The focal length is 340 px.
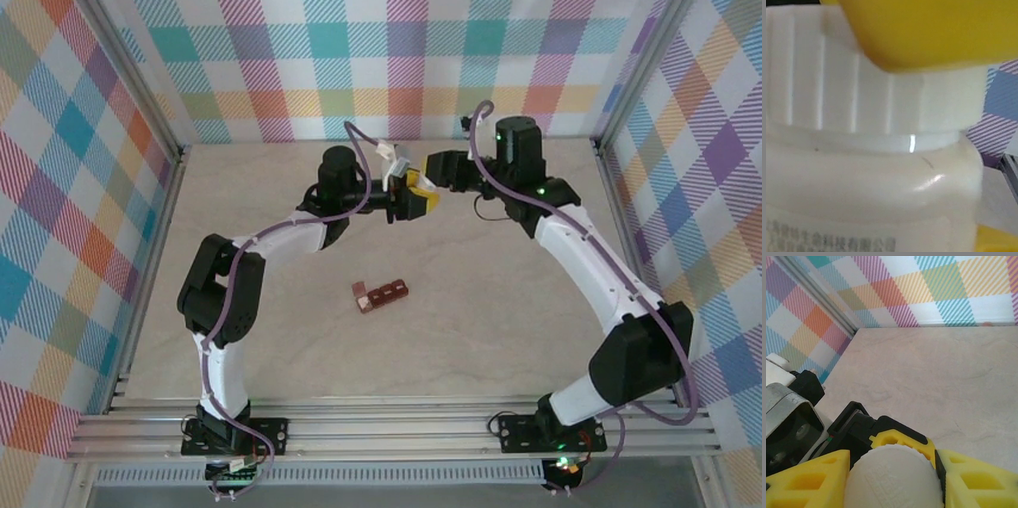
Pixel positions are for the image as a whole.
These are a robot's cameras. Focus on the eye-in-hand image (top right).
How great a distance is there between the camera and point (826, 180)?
49 mm

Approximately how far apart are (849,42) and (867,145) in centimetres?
1.6

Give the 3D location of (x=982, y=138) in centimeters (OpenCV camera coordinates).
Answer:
(17.9, 2.3, 71.2)

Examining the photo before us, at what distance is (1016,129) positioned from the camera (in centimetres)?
70.5

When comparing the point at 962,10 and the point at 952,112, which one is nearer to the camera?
the point at 962,10

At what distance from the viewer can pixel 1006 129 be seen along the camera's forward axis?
2.310ft

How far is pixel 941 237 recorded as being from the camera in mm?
55

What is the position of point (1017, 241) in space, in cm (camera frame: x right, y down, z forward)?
(2.7, 2.5, 8.0)

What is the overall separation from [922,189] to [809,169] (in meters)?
0.02

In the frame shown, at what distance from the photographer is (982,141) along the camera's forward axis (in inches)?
28.21

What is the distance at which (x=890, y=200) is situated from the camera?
50 millimetres

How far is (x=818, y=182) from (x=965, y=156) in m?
0.03

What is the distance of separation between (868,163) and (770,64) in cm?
2.1

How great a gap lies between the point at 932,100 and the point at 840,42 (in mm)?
16

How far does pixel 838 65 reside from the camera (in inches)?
1.84

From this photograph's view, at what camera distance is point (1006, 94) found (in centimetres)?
66.7

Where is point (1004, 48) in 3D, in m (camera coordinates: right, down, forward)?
(0.011, -0.008, 0.035)

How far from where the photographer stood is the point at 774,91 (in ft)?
0.17
